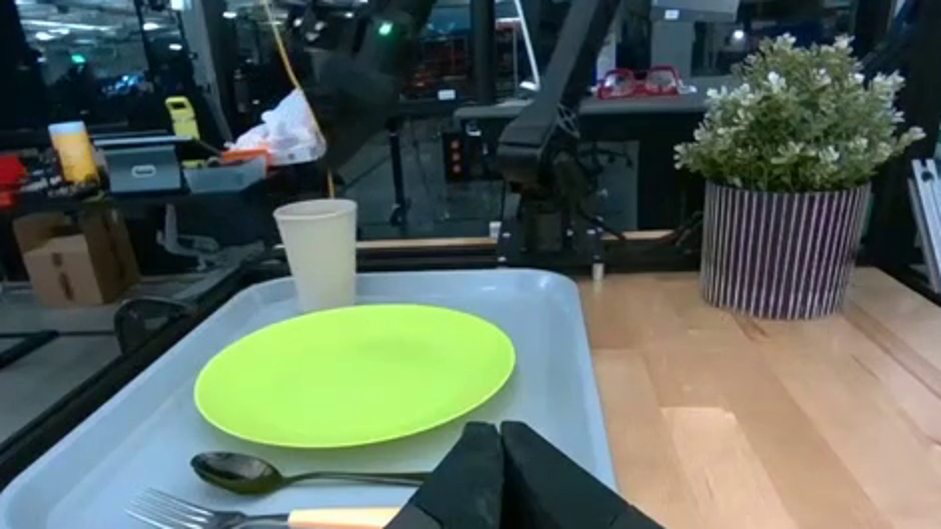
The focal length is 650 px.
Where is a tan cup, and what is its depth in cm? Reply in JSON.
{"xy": [316, 250], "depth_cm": 63.6}
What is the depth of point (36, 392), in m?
2.683
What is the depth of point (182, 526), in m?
0.375
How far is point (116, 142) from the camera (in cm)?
208.3
